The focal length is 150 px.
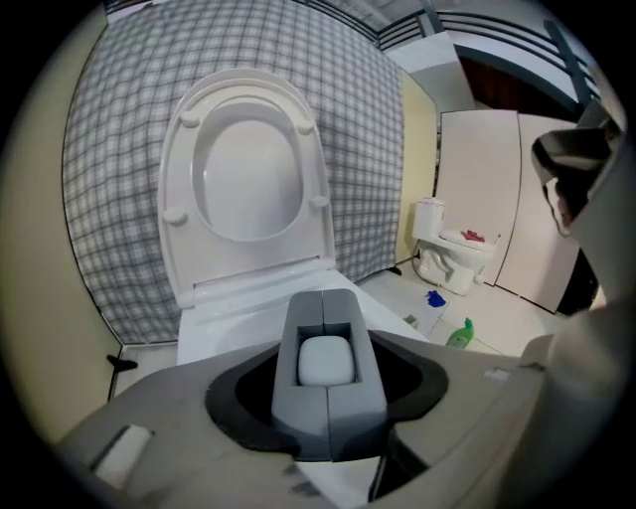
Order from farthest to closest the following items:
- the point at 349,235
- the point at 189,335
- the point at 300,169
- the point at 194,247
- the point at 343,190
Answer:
the point at 349,235
the point at 343,190
the point at 300,169
the point at 194,247
the point at 189,335

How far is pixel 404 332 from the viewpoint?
0.212m

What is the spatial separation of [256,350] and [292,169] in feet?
1.255

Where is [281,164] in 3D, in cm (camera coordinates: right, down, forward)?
(-9.4, -22.7, 32.8)

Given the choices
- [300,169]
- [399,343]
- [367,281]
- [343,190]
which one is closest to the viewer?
[399,343]

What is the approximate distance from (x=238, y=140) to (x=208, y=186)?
0.127 m

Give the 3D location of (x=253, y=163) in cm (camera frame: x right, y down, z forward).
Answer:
(-15.2, -21.5, 29.6)

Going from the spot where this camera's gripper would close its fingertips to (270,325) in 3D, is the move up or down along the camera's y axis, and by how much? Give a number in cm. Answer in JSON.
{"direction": "down", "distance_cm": 7.5}

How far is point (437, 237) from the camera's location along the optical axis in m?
0.927

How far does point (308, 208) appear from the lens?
0.332 metres

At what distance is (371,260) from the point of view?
103.0 cm

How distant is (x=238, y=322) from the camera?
23.3 centimetres

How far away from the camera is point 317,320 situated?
0.286 feet

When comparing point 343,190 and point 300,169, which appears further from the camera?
point 343,190

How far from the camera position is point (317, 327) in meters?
0.085

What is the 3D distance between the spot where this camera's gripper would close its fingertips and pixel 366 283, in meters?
1.032

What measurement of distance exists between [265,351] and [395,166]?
115.2 cm

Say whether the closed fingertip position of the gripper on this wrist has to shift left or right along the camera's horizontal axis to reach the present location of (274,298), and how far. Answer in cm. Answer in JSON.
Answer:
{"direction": "left", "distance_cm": 9.6}

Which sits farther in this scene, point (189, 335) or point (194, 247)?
point (194, 247)

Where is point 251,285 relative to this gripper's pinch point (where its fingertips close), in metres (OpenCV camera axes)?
(-0.145, 0.004, 0.173)

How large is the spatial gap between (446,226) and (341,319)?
1.817m

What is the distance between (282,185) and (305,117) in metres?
0.171

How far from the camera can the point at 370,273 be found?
3.532ft

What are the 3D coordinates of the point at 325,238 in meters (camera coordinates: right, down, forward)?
(0.013, -0.048, 0.379)

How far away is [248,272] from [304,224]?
16.1cm

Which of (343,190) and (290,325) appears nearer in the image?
(290,325)

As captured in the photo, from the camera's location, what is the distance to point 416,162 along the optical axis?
989 mm
